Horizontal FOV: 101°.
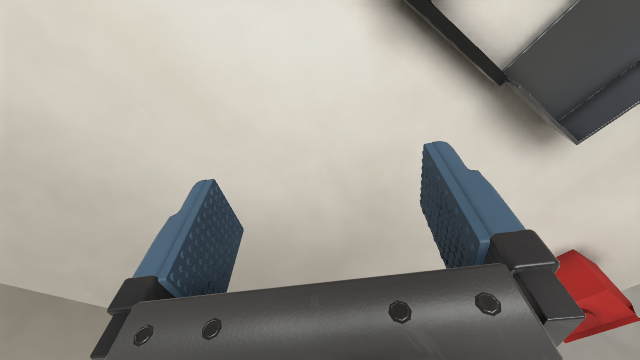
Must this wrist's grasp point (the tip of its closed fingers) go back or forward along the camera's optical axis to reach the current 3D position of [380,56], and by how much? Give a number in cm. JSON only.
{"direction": "forward", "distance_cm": 18.2}

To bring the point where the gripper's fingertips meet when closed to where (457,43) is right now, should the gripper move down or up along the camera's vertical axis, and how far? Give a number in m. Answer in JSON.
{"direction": "up", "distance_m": 0.149}

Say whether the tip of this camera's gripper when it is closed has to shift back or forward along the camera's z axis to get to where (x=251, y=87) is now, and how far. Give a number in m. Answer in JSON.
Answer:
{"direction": "forward", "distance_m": 0.206}

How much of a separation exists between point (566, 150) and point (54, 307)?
1448 mm

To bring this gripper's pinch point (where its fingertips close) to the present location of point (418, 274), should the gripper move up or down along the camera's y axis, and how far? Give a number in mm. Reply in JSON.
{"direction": "down", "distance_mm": 16}

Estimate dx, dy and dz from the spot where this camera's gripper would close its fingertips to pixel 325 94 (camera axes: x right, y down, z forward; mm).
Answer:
(6, -116, 212)

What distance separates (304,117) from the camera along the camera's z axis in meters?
0.363

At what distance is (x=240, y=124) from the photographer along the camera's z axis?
1.214 feet

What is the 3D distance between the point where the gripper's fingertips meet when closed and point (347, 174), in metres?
0.298

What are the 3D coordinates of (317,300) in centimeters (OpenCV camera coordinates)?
(-0.1, 2.8, 6.3)

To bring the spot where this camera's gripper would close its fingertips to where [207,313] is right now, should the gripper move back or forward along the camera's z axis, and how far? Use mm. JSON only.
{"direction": "back", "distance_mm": 66}

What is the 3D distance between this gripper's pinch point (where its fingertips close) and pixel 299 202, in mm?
338

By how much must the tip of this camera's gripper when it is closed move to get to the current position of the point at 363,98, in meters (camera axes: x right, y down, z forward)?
(0.056, -0.112, 0.215)

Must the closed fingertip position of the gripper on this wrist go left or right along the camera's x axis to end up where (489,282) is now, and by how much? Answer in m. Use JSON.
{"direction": "right", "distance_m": 0.036}

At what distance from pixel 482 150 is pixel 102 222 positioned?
66.9 cm

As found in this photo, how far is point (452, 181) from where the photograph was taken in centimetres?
9.3

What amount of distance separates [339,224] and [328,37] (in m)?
0.318

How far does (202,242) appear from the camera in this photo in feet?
0.355

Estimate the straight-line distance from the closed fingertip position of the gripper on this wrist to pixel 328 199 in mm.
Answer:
331

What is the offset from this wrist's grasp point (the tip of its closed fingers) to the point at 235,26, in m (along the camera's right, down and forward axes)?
(-0.094, -0.175, 0.163)
